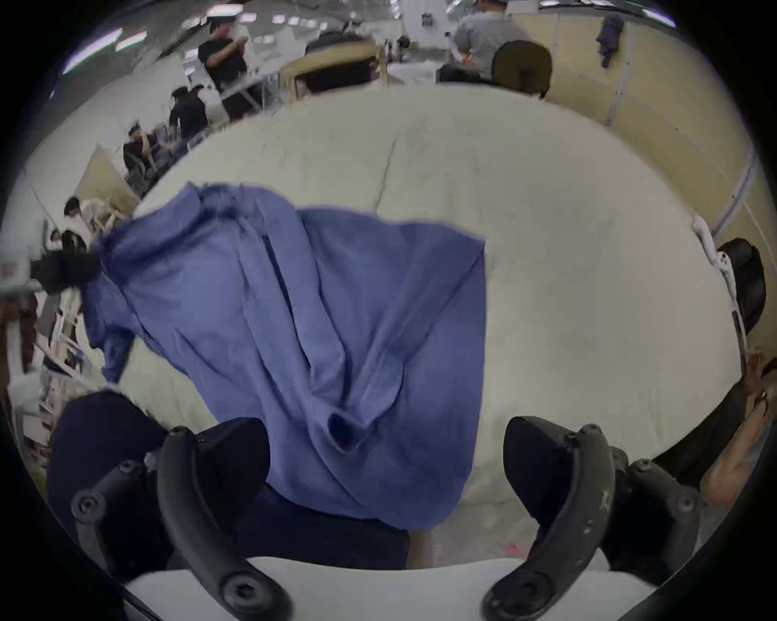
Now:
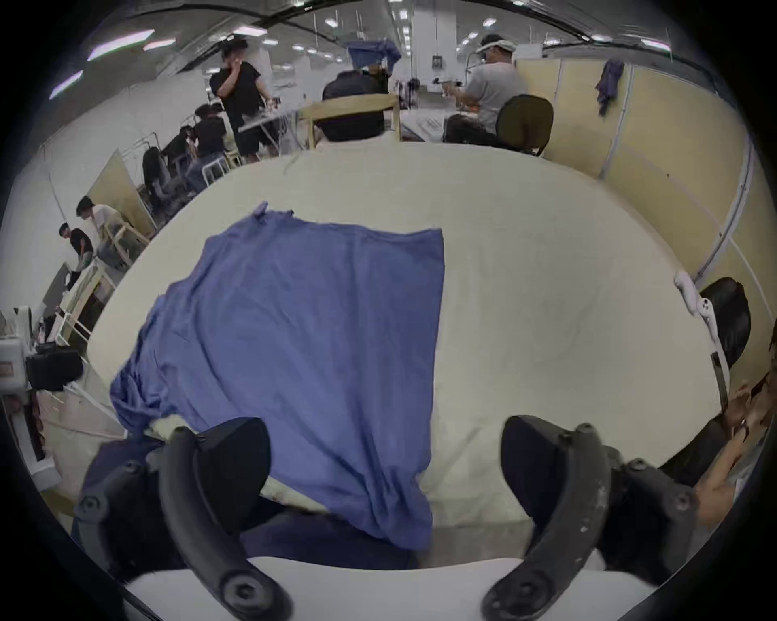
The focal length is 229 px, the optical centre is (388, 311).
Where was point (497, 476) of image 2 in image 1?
hidden
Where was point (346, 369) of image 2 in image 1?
[300, 280]
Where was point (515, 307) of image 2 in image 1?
[526, 206]
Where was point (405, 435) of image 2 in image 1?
[378, 366]
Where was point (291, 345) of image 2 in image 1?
[241, 265]
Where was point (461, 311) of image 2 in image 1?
[457, 207]
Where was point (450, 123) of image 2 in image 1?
[442, 71]
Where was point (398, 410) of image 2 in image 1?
[368, 329]
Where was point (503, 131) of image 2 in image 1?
[499, 75]
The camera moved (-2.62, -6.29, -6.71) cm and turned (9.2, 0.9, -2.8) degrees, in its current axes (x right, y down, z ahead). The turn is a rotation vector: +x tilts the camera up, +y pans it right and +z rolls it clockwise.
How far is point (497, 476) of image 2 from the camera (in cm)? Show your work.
Match in image 1: hidden, so can't triangulate
Depth by eye ≈ 16.5 cm
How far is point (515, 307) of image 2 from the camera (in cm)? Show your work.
Match in image 1: (526, 206)
Lens distortion: too large to triangulate
Depth by eye ≈ 27.6 cm
